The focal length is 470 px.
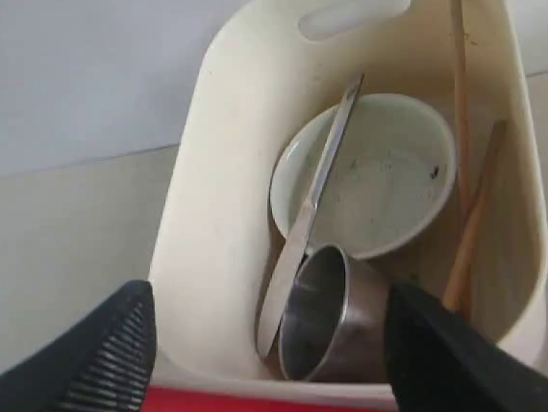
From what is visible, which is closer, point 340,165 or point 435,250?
point 435,250

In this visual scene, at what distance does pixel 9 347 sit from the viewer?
49.4 cm

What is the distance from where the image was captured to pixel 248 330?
11.55 inches

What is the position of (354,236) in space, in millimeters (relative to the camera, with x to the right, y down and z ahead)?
(58, 22, 343)

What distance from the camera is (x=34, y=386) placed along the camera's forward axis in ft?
0.237

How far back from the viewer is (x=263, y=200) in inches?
13.51

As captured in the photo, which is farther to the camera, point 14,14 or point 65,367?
point 14,14

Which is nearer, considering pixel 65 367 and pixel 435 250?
pixel 65 367

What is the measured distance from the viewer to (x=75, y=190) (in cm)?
56.2

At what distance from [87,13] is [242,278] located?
246 millimetres

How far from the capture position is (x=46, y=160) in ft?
1.973

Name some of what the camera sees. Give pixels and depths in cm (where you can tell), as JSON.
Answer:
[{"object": "chopstick", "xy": [460, 88]}, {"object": "bowl", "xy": [366, 177], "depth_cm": 35.8}, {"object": "cup", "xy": [333, 318]}, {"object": "knife", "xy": [309, 221], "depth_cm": 33.3}]

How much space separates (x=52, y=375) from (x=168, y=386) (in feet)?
1.010

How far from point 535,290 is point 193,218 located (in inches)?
7.25

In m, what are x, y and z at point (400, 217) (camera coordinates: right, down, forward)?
(0.087, 0.008, 0.330)

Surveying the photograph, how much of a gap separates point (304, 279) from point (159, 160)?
0.269m

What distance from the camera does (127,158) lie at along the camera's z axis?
0.539 meters

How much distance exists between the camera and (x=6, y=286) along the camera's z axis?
545mm
